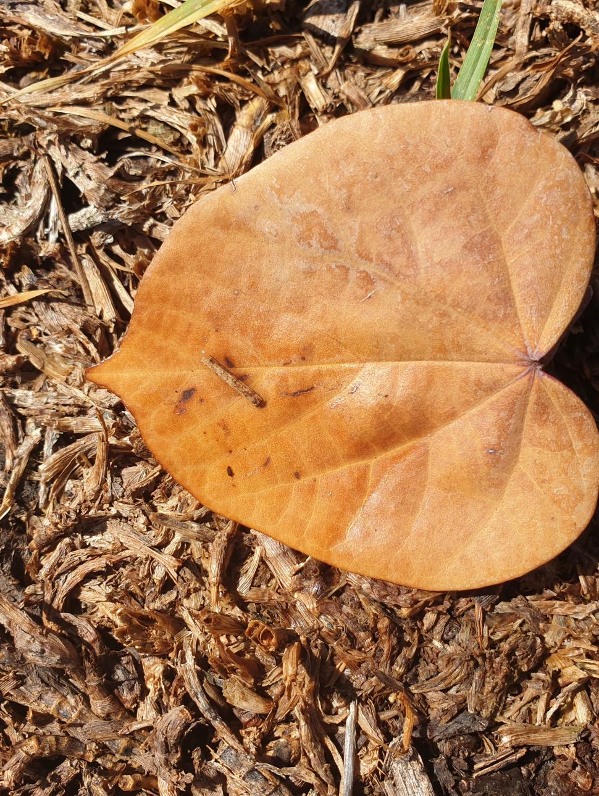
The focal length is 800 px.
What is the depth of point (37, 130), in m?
0.19
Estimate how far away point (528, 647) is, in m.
0.19
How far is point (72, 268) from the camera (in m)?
0.20
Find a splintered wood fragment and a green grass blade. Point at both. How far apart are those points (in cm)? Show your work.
Splintered wood fragment: pixel (68, 231), depth ≈ 19.4 cm
Green grass blade: pixel (444, 73), depth ≈ 18.1 cm
Gap across the image ≈ 9.5 cm
Depth gap = 19.4 − 18.1 = 1.3 cm
Total distance = √(gap across the image² + depth gap²) = √(9.5² + 1.3²) = 9.6 cm
